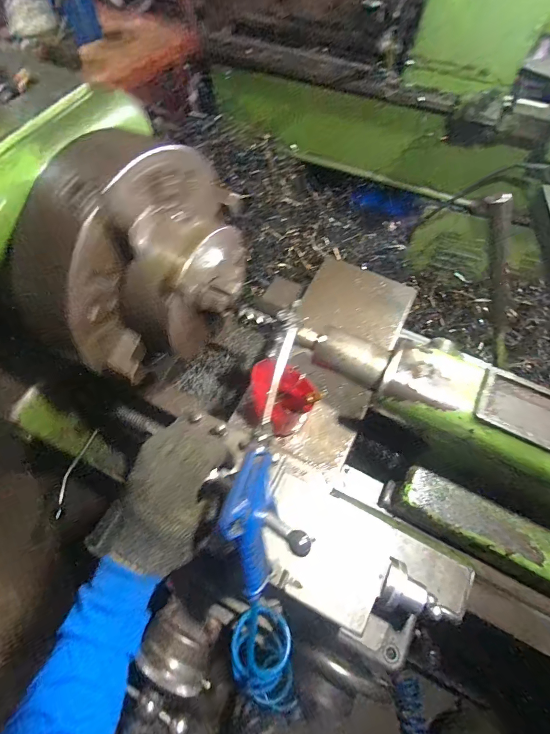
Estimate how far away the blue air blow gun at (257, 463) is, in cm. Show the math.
Endpoints: (288, 326), (257, 599)
True span ≈ 25.7 cm
Apparent span = √((288 - 257)² + (599 - 326)²) = 275 px
Focal length ≈ 360 px
Distance from the camera = focal length · true span / apparent span = 360 · 25.7 / 275 = 33.6 cm
